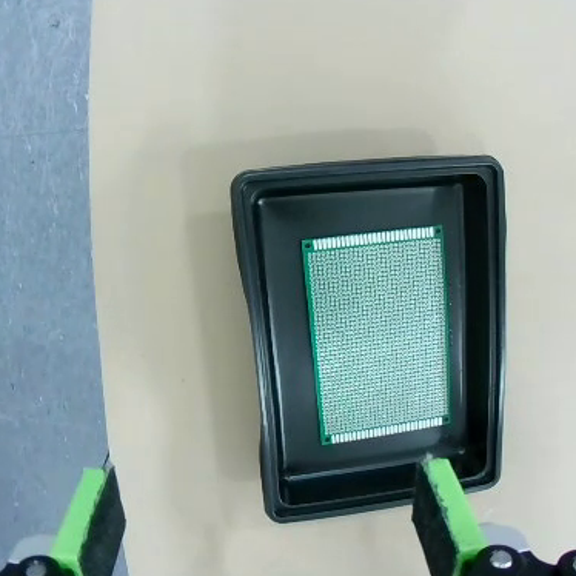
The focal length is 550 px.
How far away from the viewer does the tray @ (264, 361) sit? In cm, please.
The depth is 27.4 cm.
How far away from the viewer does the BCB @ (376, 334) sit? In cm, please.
The depth is 30.5 cm.
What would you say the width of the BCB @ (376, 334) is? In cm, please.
It's about 8.1 cm across.
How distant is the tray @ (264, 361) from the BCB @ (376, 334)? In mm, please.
Around 71 mm, point to point.
